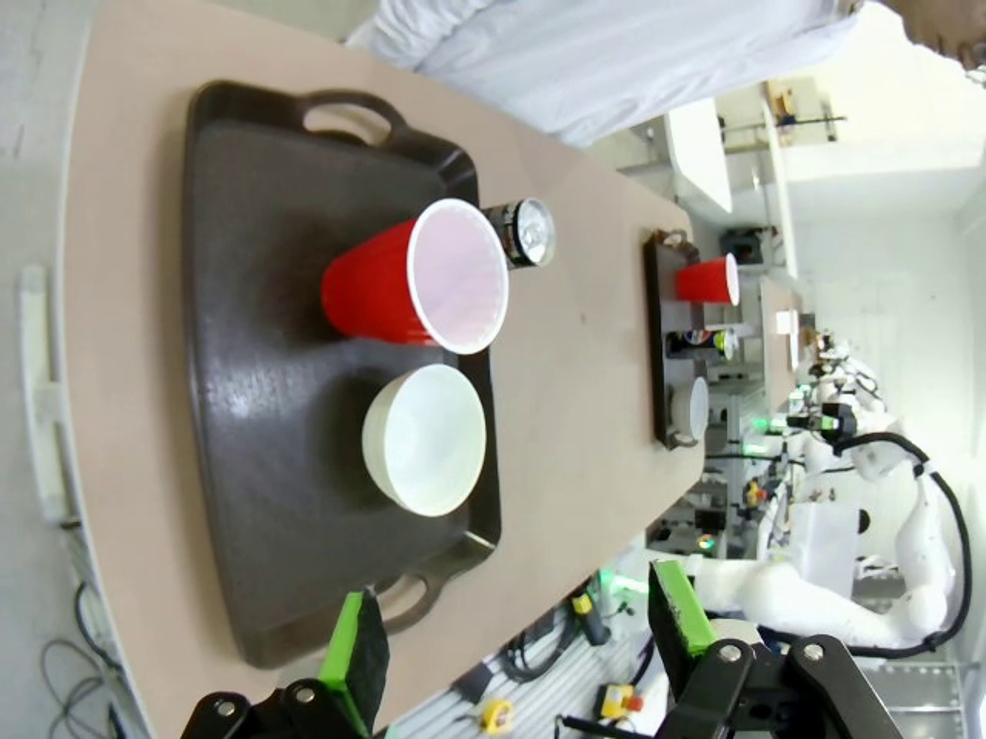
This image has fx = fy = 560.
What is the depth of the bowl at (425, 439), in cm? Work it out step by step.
Actual size ≈ 11.1 cm
Opposite edges: (423, 367), (423, 514)
Size in the image = 514 - 367 = 147 px
Depth = focal length × actual size / size in the image = 560 × 11.1 / 147 = 42.3 cm
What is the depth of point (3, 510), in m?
0.770
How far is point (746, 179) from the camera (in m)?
4.117
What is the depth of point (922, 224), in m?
3.989
